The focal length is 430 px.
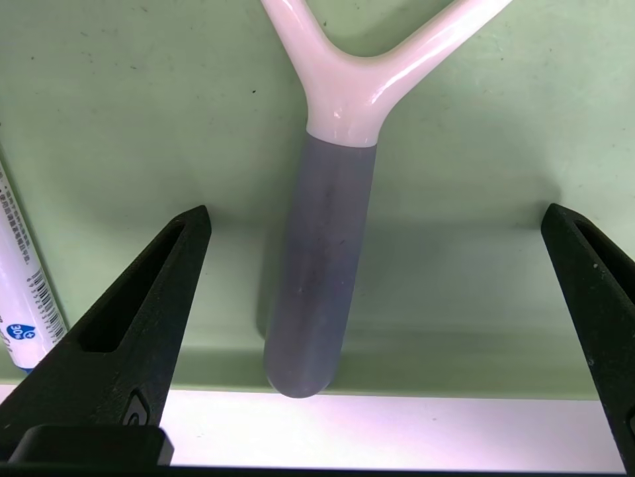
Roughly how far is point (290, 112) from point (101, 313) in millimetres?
62

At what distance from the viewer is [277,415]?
0.175m

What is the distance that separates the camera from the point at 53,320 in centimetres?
13.8

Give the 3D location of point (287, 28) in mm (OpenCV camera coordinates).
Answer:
(-6, -43, 88)

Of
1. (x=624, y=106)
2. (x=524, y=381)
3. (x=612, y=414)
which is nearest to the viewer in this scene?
(x=612, y=414)

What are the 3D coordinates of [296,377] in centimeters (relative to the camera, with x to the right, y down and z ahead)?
(-0.6, 4.2, 13.0)

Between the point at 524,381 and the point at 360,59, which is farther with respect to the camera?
the point at 524,381

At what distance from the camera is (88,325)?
0.078 meters

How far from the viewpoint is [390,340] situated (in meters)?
0.148

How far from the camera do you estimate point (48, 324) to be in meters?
0.136

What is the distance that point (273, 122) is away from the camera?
0.359 feet

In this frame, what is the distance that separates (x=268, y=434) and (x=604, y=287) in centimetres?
14.6

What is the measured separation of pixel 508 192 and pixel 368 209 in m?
0.039

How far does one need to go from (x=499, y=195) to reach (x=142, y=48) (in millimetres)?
98

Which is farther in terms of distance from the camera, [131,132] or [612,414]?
[131,132]

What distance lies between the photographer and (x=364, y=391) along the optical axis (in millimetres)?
148

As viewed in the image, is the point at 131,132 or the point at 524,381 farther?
the point at 524,381

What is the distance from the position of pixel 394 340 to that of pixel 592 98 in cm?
9.3

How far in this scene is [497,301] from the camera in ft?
0.445

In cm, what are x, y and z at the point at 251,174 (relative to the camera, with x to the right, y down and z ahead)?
(-1.8, -1.7, 11.7)

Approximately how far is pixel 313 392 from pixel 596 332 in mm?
82

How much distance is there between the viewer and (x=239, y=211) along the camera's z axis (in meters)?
0.124

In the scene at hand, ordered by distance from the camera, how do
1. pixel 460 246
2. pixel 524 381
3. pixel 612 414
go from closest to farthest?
pixel 612 414, pixel 460 246, pixel 524 381
